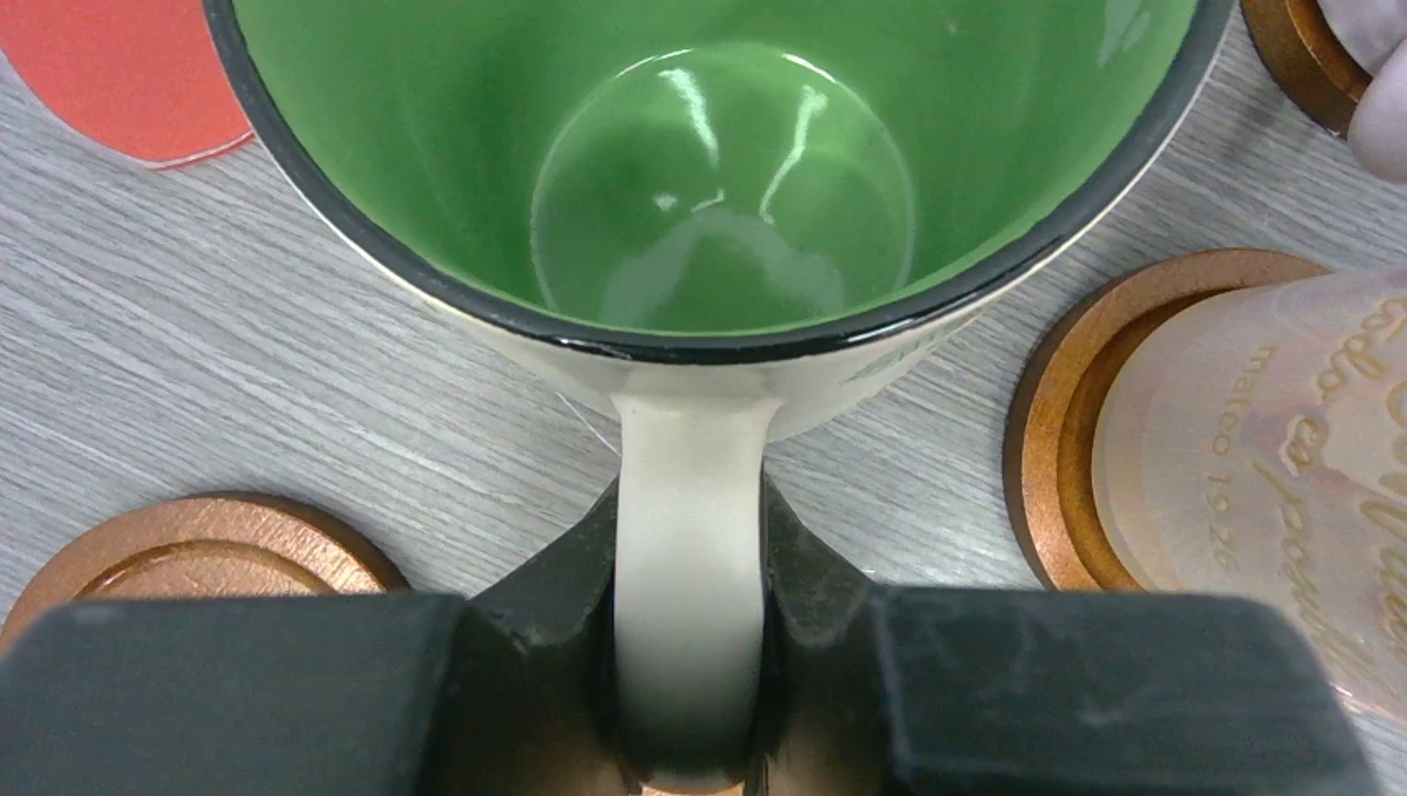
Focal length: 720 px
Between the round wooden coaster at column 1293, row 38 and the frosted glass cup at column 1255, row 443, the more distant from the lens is the round wooden coaster.
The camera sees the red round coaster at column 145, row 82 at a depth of 0.181 metres.
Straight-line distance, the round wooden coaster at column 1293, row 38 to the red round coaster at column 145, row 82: 0.292 metres.
